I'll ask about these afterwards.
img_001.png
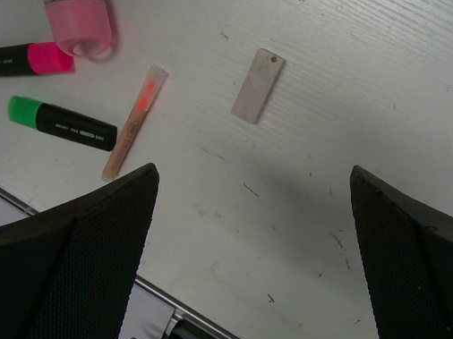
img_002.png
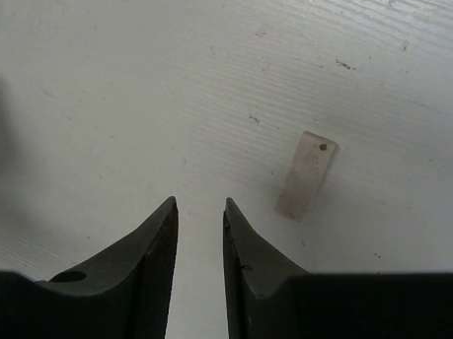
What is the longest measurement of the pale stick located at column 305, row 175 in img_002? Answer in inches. about 2.1 inches
